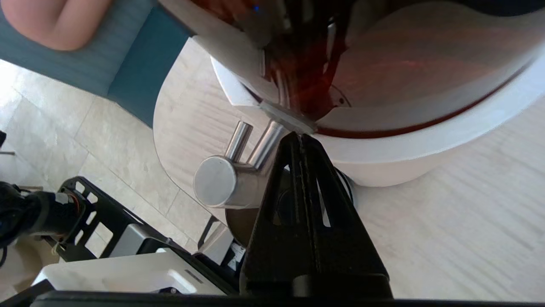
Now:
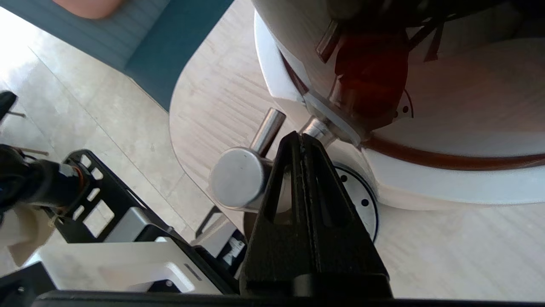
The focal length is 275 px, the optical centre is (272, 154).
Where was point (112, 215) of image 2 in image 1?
[111, 235]
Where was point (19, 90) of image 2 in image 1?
[6, 128]
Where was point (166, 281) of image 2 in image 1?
[170, 289]
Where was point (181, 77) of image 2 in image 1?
[159, 95]
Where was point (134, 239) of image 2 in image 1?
[135, 254]
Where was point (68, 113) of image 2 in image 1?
[58, 145]
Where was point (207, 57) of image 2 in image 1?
[182, 73]
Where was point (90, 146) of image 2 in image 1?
[84, 174]
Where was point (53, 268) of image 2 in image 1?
[57, 282]
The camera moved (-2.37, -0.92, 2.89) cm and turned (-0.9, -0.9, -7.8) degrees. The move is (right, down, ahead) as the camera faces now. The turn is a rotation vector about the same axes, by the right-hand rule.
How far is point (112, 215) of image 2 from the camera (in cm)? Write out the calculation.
In image 1: (111, 235)
Lens distortion: small
Corrected for the turn = (111, 235) rotated by (0.9, 0.9, 7.8) degrees = (108, 208)
Disparity in y = 208 - 215 = -7 px, too small to triangulate
Depth ≈ 54.1 cm
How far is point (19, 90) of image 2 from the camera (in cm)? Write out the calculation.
In image 1: (6, 128)
Lens distortion: small
Corrected for the turn = (6, 128) rotated by (0.9, 0.9, 7.8) degrees = (20, 89)
Disparity in x = 20 - 19 = 1 px, too small to triangulate
Depth ≈ 216.3 cm
